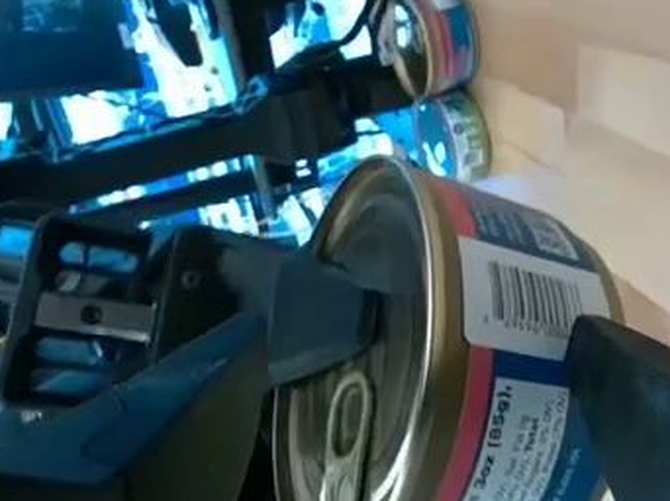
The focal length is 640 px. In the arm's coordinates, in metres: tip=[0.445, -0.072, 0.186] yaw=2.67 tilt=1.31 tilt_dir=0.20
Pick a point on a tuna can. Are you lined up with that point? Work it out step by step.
Tuna can: at (437, 474)
Going straight down, the gripper lands at: (497, 309)
Error right in the image ≈ 0.021 m, ignoring height (the point only appears left of the landing spot because of the viewpoint)
Error up in the image ≈ -0.008 m
Image right, in the arm's axes = (cos(yaw), sin(yaw)) = (cos(2.67), sin(2.67)) = (-0.891, 0.454)
Image up, in the arm's axes = (-sin(yaw), cos(yaw)) = (-0.454, -0.891)
Move = error right × image right + error up × image up = 0.021 × (-0.891, 0.454) + (-0.008) × (-0.454, -0.891) = (-0.015, 0.017) m
Target = tip + move = (0.445, -0.072) + (-0.015, 0.017) = (0.430, -0.055) m
Distance to move = √((-0.015)² + 0.017²) = 0.023 m
Lined up (within 0.02 m)? 0.023 ≥ 0.02, so no
